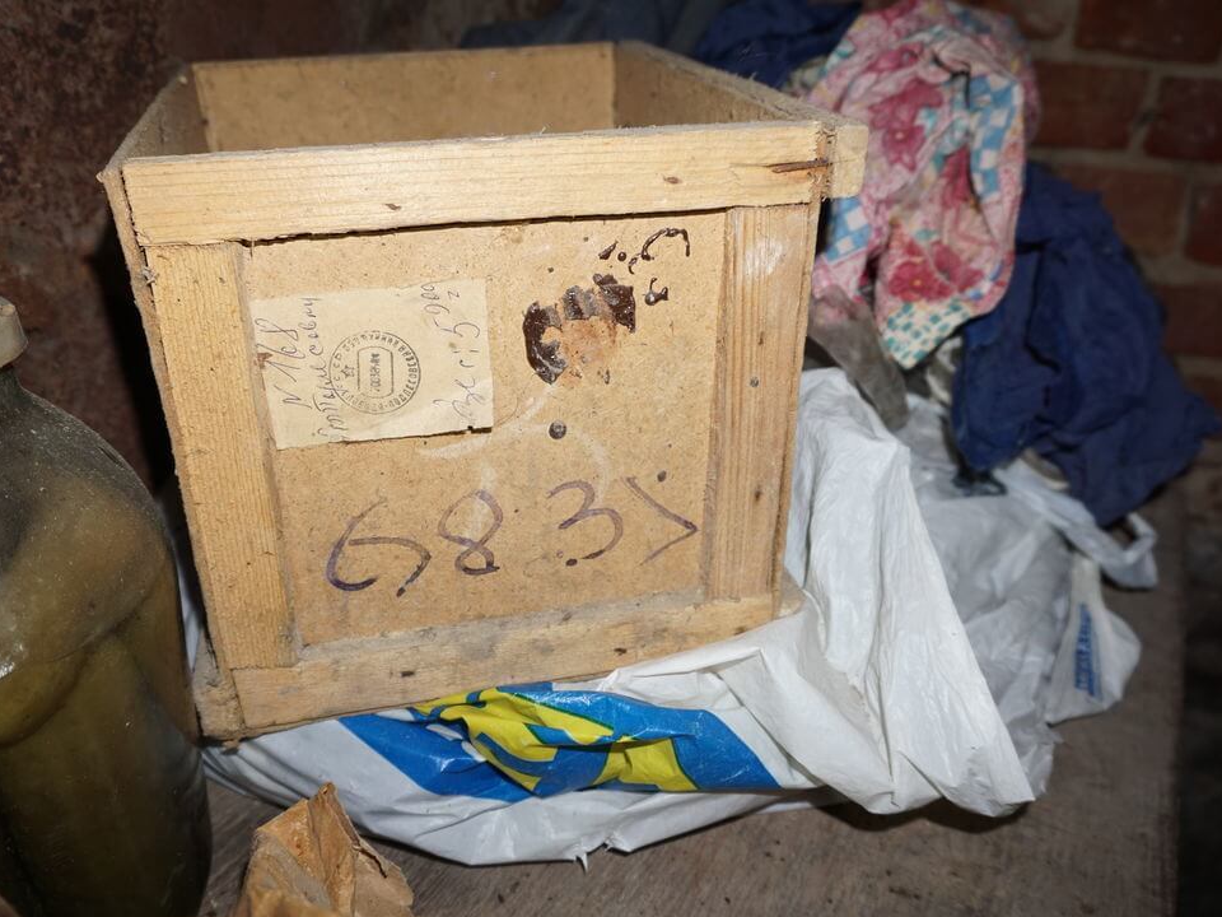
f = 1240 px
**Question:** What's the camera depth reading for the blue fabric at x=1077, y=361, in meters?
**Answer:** 0.669 meters.

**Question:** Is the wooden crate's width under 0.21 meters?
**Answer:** No.

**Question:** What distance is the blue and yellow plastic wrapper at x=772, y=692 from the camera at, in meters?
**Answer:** 0.508 meters.

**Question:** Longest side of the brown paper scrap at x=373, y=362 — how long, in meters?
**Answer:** 0.080 meters.

